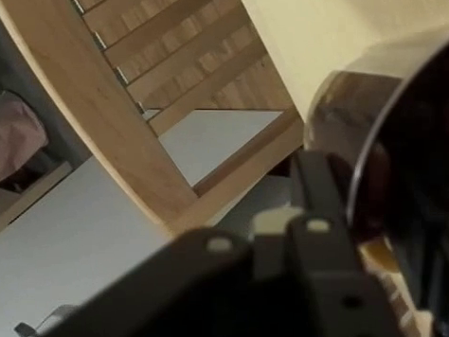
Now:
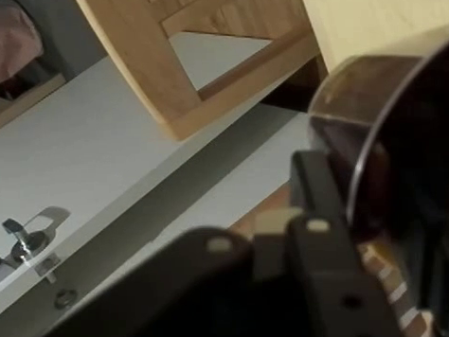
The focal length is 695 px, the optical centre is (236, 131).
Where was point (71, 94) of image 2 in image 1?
[78, 182]
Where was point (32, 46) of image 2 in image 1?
[36, 137]
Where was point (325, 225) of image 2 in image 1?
on the gripper
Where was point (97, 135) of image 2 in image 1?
[104, 225]
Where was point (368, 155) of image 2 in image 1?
on the gripper
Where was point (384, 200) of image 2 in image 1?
on the gripper
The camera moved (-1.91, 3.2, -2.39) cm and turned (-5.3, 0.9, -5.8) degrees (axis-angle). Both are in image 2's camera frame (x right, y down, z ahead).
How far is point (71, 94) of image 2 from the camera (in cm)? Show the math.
Match in image 1: (78, 182)
Lens distortion: small
Corrected for the turn = (78, 182) rotated by (5.3, -0.9, 5.8) degrees = (66, 101)
Disparity in y = 101 - 94 = 7 px, too small to triangulate
Depth by eye: about 240.6 cm
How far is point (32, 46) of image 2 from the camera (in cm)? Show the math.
Match in image 1: (36, 137)
Lens distortion: small
Corrected for the turn = (36, 137) rotated by (5.3, -0.9, 5.8) degrees = (27, 52)
Disparity in y = 52 - 46 = 6 px, too small to triangulate
Depth by eye: about 356.8 cm
